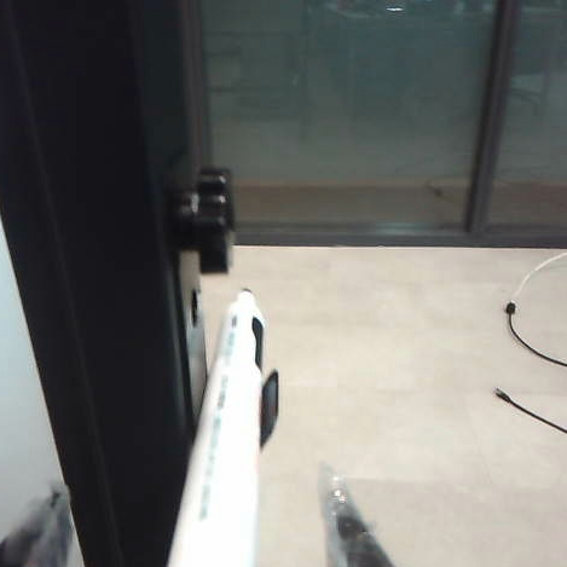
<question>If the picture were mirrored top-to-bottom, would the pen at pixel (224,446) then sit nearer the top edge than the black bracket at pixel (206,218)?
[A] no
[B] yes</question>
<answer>B</answer>
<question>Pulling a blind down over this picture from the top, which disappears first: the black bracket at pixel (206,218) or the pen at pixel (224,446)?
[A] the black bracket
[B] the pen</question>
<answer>A</answer>
